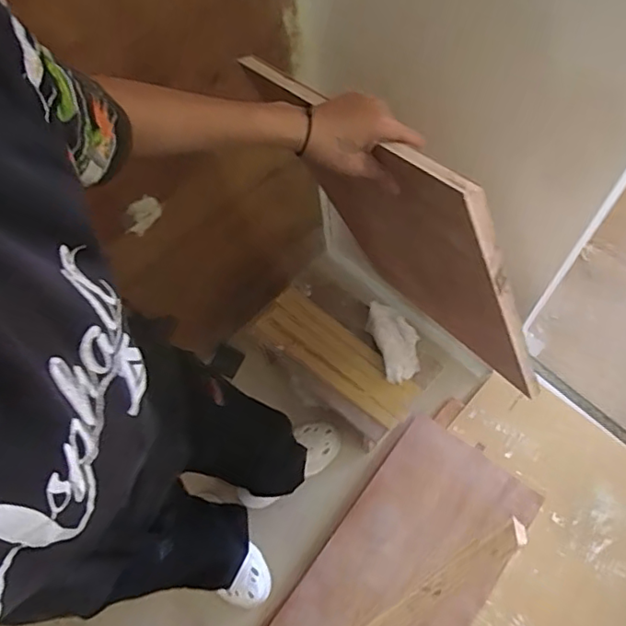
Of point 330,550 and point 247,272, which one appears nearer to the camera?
point 330,550

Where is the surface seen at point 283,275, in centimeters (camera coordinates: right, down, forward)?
(-7.8, -9.7, 147.9)

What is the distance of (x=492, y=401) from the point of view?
1.375 meters

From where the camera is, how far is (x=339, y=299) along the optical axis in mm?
1349

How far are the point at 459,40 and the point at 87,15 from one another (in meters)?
0.563

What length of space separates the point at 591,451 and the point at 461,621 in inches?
18.84

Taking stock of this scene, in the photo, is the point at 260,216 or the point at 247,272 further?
the point at 247,272

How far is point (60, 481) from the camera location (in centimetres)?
30.6

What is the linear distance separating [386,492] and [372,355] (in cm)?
30.8

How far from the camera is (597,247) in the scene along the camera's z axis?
1.514 meters

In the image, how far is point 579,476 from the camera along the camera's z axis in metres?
1.279

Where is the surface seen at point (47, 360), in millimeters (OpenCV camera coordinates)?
(-137, 24, 293)

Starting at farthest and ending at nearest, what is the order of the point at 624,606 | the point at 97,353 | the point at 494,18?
the point at 624,606
the point at 494,18
the point at 97,353

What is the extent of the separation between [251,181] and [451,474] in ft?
2.584

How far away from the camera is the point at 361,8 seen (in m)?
0.953

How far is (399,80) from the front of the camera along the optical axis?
1.026 metres

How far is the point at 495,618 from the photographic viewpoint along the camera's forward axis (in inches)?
46.99

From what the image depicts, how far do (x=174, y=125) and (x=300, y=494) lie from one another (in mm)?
1028

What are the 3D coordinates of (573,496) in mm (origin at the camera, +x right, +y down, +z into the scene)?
(582, 411, 1269)

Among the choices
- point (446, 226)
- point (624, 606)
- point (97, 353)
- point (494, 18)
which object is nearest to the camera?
point (97, 353)

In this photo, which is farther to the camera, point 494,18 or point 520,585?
point 520,585

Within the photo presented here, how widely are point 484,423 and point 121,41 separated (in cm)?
109.9

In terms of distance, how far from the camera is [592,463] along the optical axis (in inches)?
50.46
